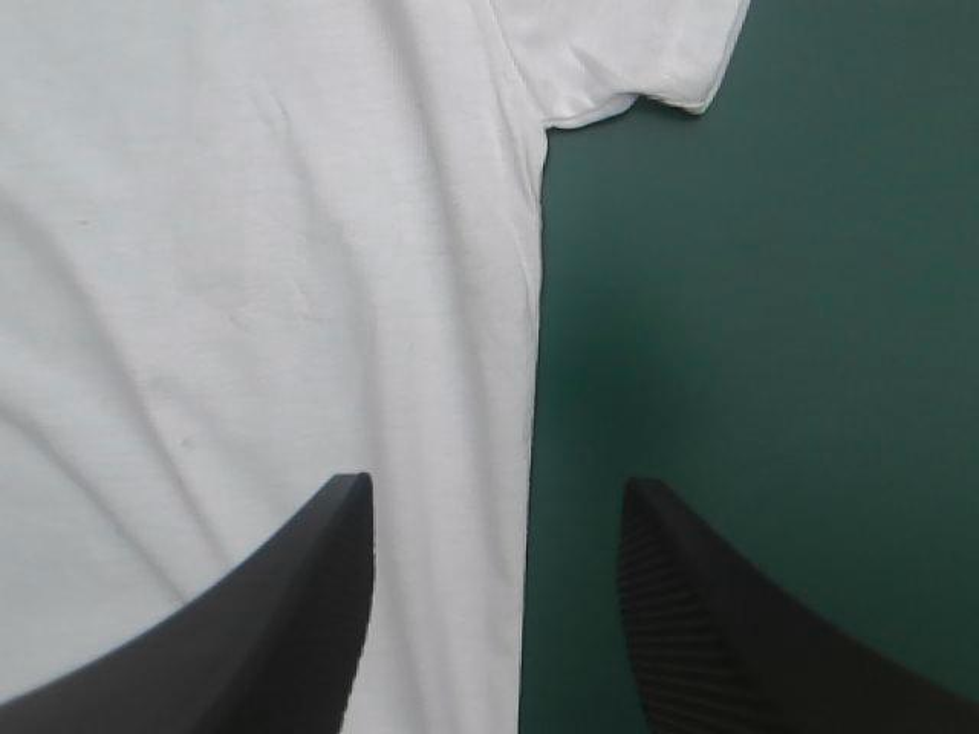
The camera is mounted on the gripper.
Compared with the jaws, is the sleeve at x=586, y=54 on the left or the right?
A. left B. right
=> B
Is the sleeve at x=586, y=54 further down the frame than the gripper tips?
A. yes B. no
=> B
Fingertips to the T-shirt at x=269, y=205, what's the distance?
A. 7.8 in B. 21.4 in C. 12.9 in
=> A
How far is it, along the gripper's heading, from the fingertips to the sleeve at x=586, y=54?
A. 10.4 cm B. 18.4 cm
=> B
